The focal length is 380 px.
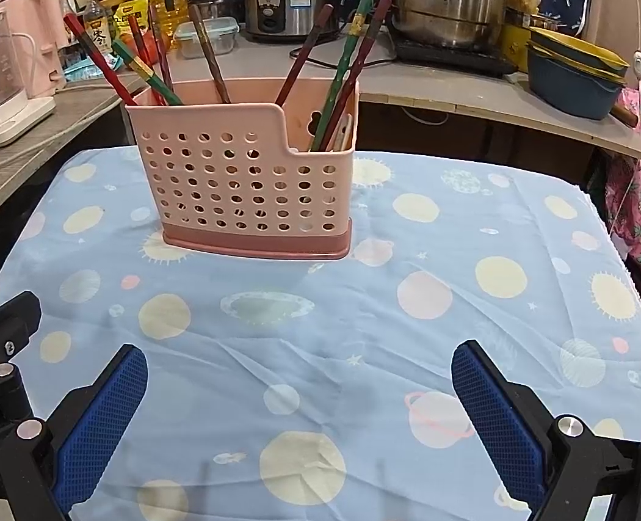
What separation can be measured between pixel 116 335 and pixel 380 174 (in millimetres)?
333

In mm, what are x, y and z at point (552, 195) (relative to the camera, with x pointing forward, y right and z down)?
(424, 304, -81)

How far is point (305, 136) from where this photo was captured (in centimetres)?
32.2

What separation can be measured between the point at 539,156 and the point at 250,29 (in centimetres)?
73.9

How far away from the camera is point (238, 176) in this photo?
28.8 centimetres

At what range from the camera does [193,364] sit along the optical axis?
0.260 m

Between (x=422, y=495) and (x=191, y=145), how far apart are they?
0.970 feet

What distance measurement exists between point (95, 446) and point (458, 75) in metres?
0.821

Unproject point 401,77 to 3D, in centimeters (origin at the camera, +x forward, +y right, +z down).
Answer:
(64.4, 15.6, -34.2)

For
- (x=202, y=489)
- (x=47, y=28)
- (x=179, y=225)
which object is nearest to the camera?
(x=202, y=489)

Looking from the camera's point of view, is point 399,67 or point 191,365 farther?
point 399,67

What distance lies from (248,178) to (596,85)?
0.686 m

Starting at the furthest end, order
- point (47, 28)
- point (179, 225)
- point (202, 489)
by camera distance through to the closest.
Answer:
point (47, 28) → point (179, 225) → point (202, 489)

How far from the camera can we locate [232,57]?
2.395ft

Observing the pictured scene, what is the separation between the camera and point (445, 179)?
43.5 cm

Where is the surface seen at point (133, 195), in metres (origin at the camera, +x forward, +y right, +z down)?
(0.415, -0.226, -0.078)

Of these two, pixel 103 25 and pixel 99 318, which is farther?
pixel 103 25

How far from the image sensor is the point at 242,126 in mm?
256

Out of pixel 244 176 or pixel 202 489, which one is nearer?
pixel 202 489

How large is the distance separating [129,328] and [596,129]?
0.818m

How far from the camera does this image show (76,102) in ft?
1.672

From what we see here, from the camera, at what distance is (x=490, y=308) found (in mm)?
296

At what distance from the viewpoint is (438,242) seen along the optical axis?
1.163 ft
